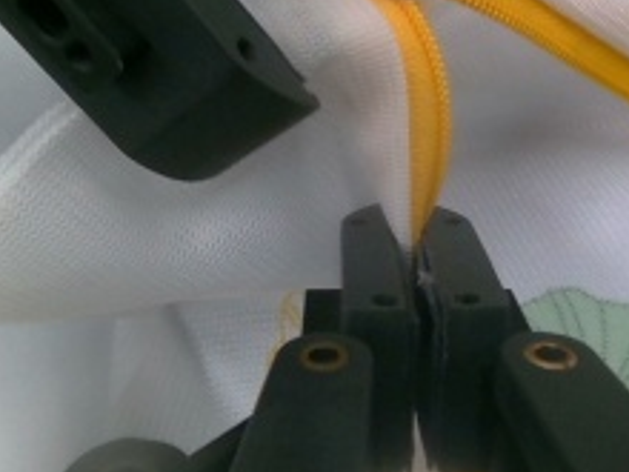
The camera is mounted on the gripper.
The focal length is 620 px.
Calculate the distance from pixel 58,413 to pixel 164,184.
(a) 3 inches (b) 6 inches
(a) 3 inches

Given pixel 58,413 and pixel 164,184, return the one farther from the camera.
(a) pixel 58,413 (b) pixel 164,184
(a) pixel 58,413

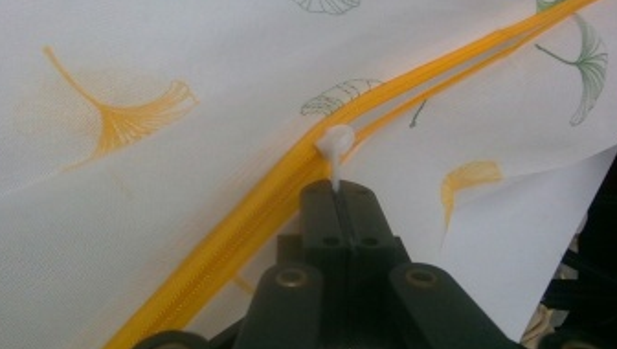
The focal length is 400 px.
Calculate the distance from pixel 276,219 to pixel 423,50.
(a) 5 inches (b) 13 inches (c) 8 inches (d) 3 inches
(a) 5 inches

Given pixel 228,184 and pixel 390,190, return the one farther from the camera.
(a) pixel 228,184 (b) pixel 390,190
(b) pixel 390,190

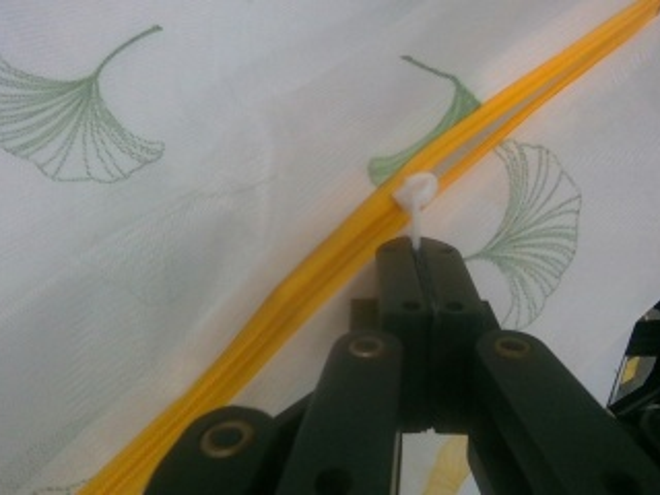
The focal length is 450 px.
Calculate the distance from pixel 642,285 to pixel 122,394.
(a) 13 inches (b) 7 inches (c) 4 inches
(b) 7 inches

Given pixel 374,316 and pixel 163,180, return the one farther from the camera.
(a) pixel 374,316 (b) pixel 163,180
(b) pixel 163,180

